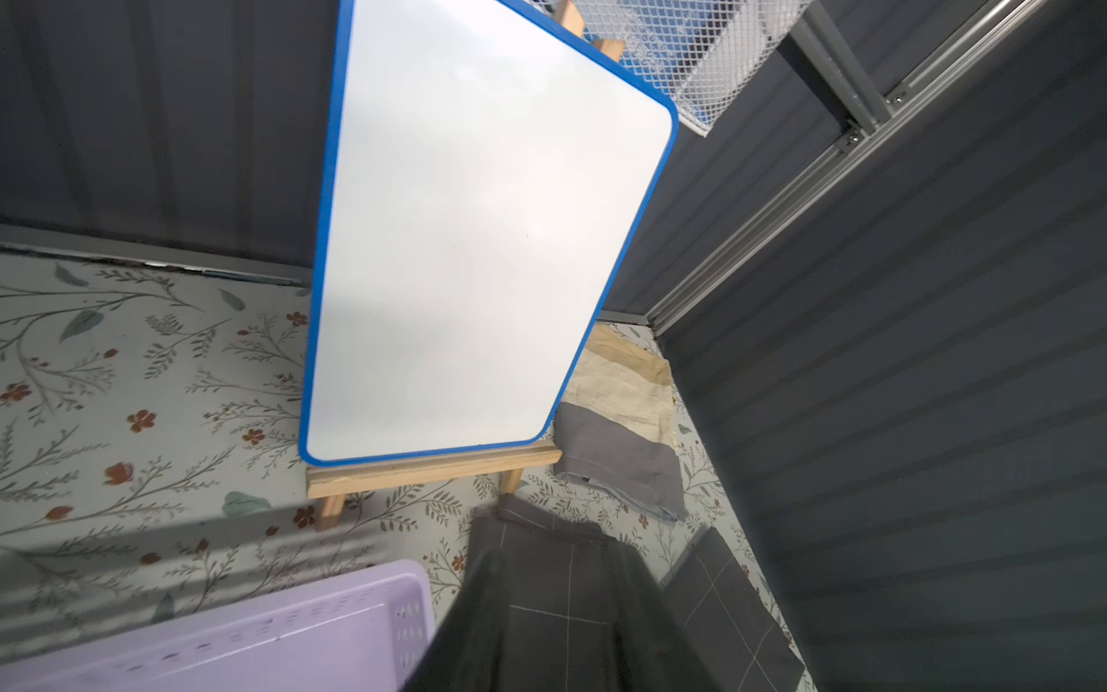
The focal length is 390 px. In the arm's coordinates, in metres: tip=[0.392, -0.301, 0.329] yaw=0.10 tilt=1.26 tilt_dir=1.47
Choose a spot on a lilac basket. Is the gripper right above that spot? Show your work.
Lilac basket: pixel (343, 630)
Going straight down, the gripper lands at: (341, 666)
Error right in the picture ≈ -0.005 m
Error up in the picture ≈ 0.021 m
Picture right, in the arm's axes = (cos(yaw), sin(yaw)) = (cos(0.10), sin(0.10)) = (0.995, 0.100)
Picture up, in the arm's axes = (-sin(yaw), cos(yaw)) = (-0.100, 0.995)
Move = error right · picture right + error up · picture up = -0.005 · (0.995, 0.100) + 0.021 · (-0.100, 0.995) = (-0.007, 0.020) m
New position = tip + move = (0.392, -0.301) + (-0.007, 0.020) = (0.385, -0.281) m
Distance to move = √((-0.007)² + 0.020²) = 0.021 m
Lined up (within 0.02 m)? 0.021 ≥ 0.02, so no
